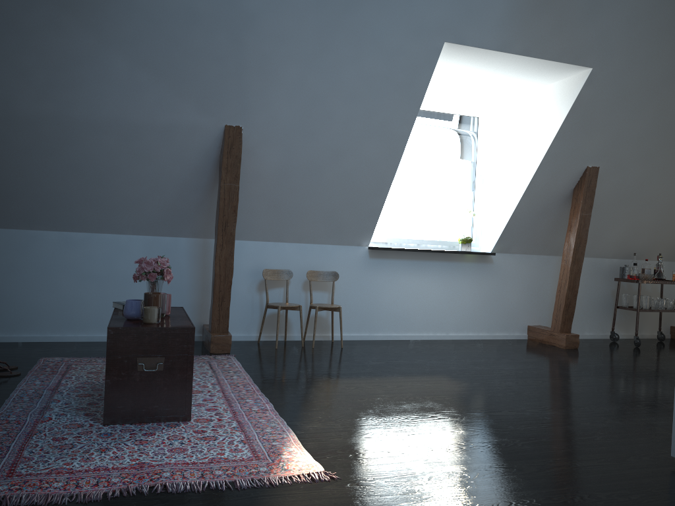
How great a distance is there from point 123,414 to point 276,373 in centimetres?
144

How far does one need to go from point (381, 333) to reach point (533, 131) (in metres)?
2.53

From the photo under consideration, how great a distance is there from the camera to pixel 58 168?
4.62m

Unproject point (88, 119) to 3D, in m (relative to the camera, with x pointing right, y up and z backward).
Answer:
(-1.88, 1.01, -4.40)

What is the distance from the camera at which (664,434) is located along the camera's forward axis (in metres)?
3.21

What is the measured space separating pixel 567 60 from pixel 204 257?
3628 mm

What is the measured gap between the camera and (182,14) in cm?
403

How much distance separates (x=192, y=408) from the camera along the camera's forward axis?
10.7 feet

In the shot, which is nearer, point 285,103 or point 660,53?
point 285,103

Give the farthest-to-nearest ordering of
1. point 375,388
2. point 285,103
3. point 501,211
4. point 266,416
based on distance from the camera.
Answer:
point 501,211, point 285,103, point 375,388, point 266,416

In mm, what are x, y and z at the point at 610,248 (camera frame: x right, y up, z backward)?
(3172, 57, -6787)

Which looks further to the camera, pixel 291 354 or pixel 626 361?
pixel 626 361

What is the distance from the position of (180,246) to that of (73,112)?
1505 millimetres

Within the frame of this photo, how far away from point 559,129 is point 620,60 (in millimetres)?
749

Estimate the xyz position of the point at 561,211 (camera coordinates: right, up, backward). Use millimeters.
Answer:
(2377, 443, -6190)

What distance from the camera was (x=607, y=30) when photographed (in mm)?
4827

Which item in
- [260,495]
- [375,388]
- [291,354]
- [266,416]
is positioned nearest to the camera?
[260,495]

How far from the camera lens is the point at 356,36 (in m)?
4.40

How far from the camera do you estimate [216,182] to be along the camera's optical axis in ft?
16.5

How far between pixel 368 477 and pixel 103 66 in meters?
3.37

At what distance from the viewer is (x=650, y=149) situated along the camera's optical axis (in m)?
5.85

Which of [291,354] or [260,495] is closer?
[260,495]

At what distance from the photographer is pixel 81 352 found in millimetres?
4649
